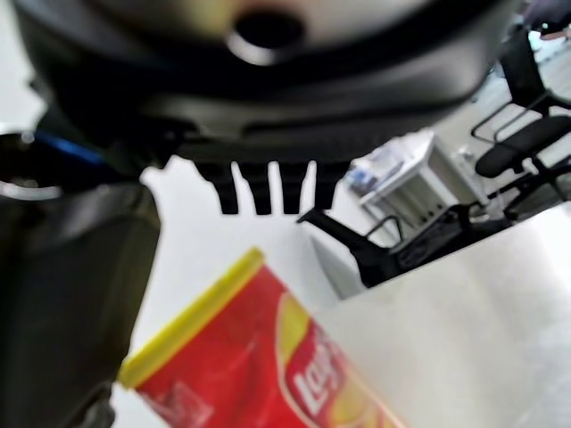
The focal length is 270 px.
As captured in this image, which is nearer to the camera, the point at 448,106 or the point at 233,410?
the point at 448,106

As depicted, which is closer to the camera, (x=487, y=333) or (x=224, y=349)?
(x=224, y=349)

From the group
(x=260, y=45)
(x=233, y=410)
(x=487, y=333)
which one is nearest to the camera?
(x=260, y=45)

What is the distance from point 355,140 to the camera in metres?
0.07

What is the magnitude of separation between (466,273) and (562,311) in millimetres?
132

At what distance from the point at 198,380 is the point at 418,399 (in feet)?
0.79

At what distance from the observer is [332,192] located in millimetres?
115

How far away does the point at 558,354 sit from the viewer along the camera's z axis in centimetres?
17.6

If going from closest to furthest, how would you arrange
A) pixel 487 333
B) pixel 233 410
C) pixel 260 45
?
pixel 260 45 < pixel 233 410 < pixel 487 333

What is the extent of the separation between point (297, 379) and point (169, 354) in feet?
0.14

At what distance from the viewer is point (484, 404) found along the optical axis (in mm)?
191

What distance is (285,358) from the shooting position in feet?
0.30

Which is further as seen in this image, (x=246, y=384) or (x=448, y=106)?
(x=246, y=384)

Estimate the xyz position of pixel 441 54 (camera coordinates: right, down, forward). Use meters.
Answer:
(0.030, -0.032, 0.052)

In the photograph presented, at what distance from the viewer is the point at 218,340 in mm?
88

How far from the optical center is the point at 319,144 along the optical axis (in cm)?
6.8

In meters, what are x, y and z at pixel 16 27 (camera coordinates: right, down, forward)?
(-0.052, -0.038, 0.051)

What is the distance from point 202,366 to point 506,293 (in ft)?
0.95

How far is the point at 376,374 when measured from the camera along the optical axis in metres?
0.32

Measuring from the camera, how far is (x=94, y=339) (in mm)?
65

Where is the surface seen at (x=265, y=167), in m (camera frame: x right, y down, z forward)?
(-0.007, -0.020, 0.095)
